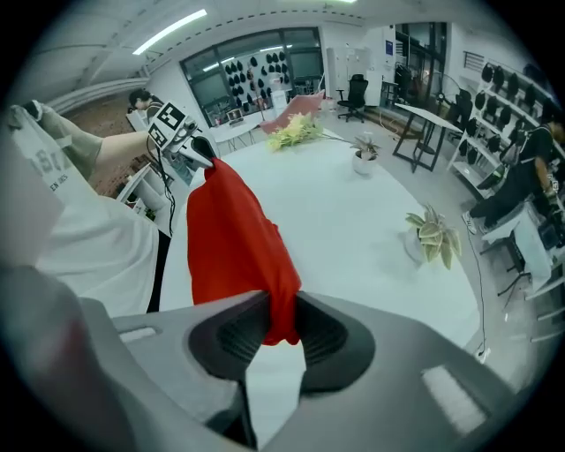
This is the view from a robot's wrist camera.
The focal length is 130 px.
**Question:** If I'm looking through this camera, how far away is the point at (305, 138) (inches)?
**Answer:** 16.6 in

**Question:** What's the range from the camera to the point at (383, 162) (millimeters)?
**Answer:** 1520 mm

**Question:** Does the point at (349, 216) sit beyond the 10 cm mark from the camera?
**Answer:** Yep

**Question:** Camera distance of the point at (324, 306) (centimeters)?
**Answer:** 7.3 cm

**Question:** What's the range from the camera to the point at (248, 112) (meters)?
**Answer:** 3.092 m

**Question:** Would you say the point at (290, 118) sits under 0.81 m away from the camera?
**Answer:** Yep

